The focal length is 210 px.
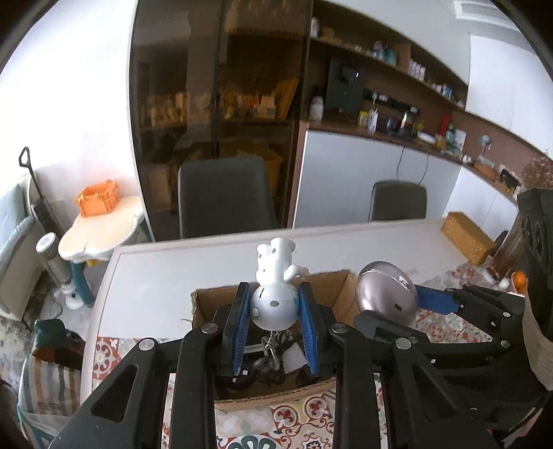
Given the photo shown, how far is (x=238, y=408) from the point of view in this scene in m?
0.226

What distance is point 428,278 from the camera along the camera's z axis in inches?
19.97

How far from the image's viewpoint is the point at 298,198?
111.1 cm

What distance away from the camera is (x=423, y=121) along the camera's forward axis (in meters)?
1.373

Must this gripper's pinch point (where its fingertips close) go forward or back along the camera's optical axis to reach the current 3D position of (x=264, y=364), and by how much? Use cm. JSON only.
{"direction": "forward", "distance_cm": 14.8}

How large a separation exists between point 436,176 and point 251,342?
1.711 metres

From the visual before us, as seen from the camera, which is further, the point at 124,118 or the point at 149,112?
the point at 124,118

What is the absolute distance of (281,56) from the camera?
2.673 ft

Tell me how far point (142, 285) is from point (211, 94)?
88.8cm

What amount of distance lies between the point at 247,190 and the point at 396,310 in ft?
2.633

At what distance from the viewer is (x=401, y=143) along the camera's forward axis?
103.9cm

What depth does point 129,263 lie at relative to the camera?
0.470 metres

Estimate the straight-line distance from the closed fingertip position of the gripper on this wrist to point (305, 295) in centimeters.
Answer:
3.3

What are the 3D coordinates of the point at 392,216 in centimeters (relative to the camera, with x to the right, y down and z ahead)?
(47.2, -7.5, 75.1)

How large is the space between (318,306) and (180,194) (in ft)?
2.643

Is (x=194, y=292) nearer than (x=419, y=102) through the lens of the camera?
Yes

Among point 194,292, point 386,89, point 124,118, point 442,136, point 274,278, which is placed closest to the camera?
point 274,278

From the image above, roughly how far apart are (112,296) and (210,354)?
1.609ft

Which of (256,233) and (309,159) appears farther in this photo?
(309,159)

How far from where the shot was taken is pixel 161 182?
1.050 metres

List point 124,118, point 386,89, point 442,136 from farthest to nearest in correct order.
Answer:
point 442,136 → point 386,89 → point 124,118

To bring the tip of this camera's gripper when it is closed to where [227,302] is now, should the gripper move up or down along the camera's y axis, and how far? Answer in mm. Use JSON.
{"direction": "down", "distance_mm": 61}

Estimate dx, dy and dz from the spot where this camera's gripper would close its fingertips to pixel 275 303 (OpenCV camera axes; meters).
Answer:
(0.001, -0.002, -0.031)

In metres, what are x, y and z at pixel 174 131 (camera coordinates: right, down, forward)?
(-0.512, -0.532, 0.913)

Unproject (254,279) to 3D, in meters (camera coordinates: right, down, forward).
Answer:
(-0.047, 0.103, 0.483)

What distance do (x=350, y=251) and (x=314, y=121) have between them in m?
0.778

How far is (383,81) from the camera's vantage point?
112.1 cm
